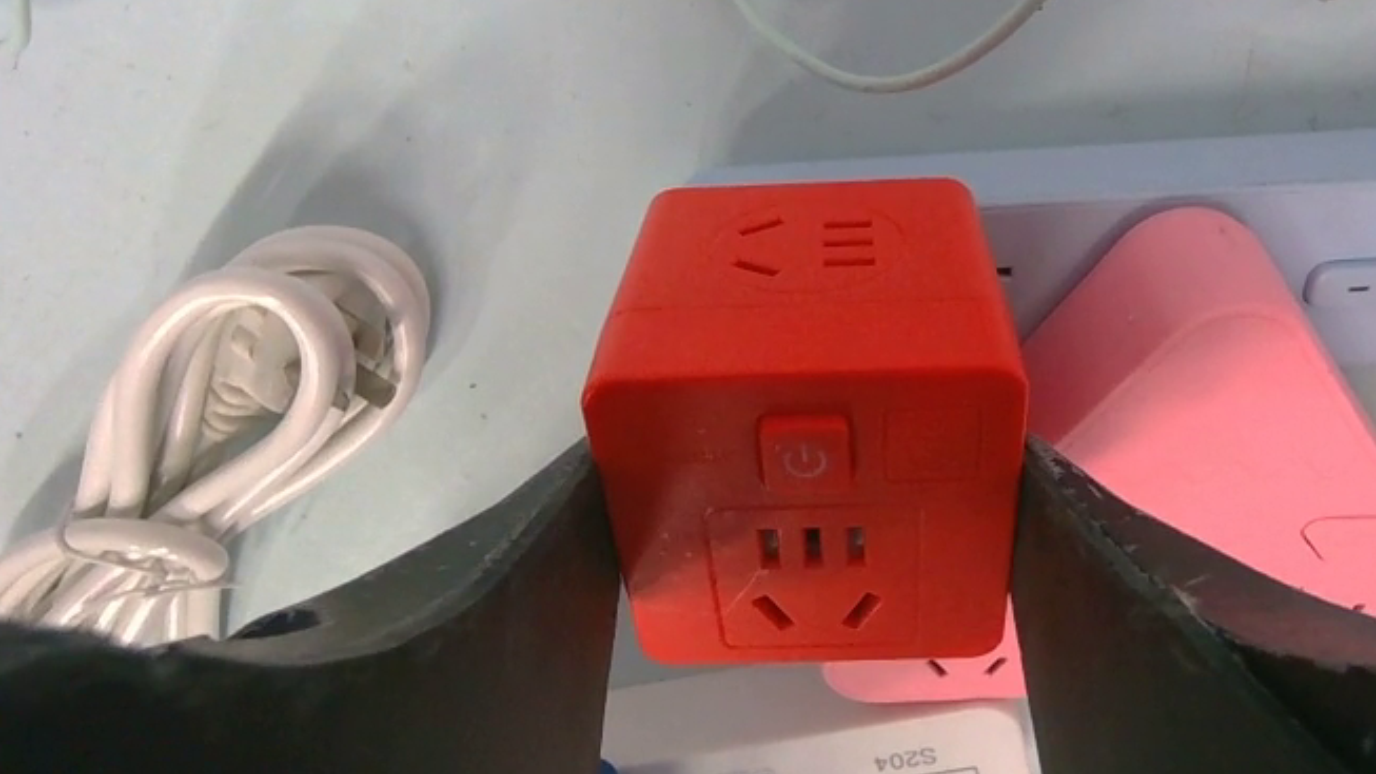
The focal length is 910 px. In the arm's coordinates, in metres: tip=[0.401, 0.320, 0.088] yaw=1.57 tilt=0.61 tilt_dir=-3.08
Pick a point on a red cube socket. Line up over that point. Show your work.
Red cube socket: pixel (808, 391)
Where the gripper would land: (815, 447)
Error right in the image: about 0.001 m
Error up in the image: about 0.020 m
Image right, in the arm's axes = (cos(yaw), sin(yaw)) = (cos(1.57), sin(1.57)) = (0.001, 1.000)
Image up, in the arm's axes = (-sin(yaw), cos(yaw)) = (-1.000, 0.001)
Move = error right * image right + error up * image up = 0.001 * (0.001, 1.000) + 0.020 * (-1.000, 0.001) = (-0.020, 0.001) m
Target = tip + move = (0.401, 0.320) + (-0.020, 0.001) = (0.381, 0.321) m
Distance to move = sqrt((-0.020)^2 + 0.001^2) = 0.02002 m
Lined up before the move (within 0.02 m)? 0.02002 >= 0.02, so no
